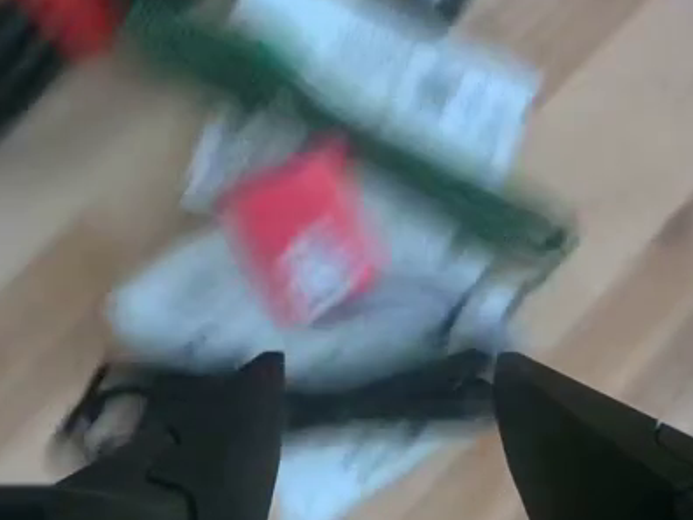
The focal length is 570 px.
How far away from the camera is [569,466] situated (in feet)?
0.259

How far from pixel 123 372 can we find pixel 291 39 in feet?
0.391

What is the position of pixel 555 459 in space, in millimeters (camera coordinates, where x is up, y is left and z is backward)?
(-29, -31, -83)

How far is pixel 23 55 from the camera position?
0.158m

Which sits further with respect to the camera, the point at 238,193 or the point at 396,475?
the point at 396,475

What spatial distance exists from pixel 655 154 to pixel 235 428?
0.855 feet

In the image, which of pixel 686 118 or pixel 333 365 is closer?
pixel 333 365

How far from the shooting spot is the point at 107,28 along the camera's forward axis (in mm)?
165

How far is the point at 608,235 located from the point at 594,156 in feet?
0.121

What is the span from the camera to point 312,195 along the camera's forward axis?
0.476 ft

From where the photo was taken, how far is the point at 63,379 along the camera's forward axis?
19.1 centimetres

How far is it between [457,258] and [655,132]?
0.125 m

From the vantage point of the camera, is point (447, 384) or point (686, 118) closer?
point (447, 384)

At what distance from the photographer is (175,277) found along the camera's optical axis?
0.571 ft

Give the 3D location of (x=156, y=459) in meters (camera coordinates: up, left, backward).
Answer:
(-0.023, 0.022, -0.063)

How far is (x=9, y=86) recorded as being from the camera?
158 millimetres

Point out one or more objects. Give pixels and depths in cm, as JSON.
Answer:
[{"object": "green strip", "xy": [354, 137], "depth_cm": 18.8}]

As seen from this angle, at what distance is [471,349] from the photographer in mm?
200
